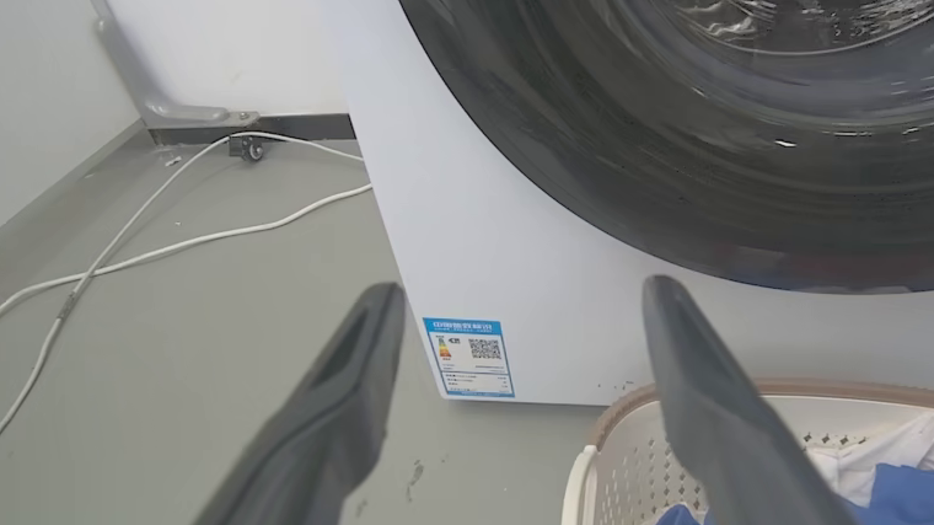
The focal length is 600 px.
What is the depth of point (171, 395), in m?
0.673
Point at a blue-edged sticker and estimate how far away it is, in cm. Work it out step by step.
Location: (466, 338)
Edges: (435, 358), (506, 358)
Apparent span = 506 − 435 = 71 px
Physical span ≈ 6.6 cm
Depth = focal length × physical span ÷ apparent span = 600 × 6.6 ÷ 71 = 55.8 cm
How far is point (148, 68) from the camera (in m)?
1.050
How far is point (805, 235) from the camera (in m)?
0.355
